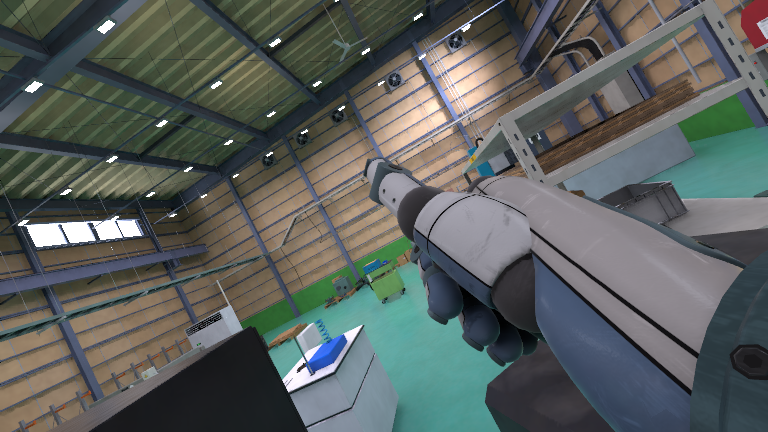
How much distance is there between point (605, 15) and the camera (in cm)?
820.9

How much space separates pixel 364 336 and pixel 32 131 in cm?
1104.5

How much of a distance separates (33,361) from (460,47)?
17.907 m

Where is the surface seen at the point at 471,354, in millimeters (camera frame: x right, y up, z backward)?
(985, -1558, -3413)

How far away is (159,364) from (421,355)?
12.364 m

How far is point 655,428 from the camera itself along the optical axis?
4.7 centimetres

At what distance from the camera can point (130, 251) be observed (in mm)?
12677

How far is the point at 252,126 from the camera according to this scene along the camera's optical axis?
13.554m

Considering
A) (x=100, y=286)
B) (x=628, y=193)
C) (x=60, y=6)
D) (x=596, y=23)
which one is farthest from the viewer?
(x=100, y=286)

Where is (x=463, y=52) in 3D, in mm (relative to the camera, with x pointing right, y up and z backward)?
(3413, 7019, -13021)

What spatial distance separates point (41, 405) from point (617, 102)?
1828.5 centimetres

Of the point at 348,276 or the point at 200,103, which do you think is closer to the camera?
the point at 200,103

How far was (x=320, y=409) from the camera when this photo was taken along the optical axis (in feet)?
7.904

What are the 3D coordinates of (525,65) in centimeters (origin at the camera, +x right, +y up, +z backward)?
(579.5, 616.4, -1242.2)

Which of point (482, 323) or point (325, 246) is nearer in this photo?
point (482, 323)

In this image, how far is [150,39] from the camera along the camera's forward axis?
7506 millimetres

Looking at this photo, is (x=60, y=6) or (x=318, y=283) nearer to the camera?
(x=60, y=6)

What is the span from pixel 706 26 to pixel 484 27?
835.9 cm

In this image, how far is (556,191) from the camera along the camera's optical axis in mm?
91

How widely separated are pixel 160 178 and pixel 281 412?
15.853 meters

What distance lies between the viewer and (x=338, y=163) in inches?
559.78

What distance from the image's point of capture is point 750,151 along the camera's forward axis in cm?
498.8

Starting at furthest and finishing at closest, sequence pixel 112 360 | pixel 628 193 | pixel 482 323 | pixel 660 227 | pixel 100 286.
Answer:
pixel 100 286 → pixel 112 360 → pixel 628 193 → pixel 482 323 → pixel 660 227
